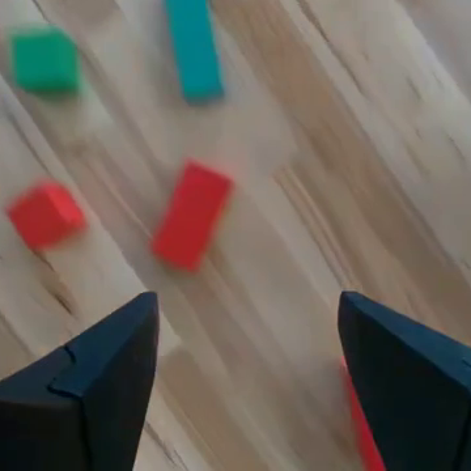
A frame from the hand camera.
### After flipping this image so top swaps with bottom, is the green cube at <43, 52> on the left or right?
left

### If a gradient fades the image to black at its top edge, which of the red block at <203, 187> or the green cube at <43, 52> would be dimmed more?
the green cube

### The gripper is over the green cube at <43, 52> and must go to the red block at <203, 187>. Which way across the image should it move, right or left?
right

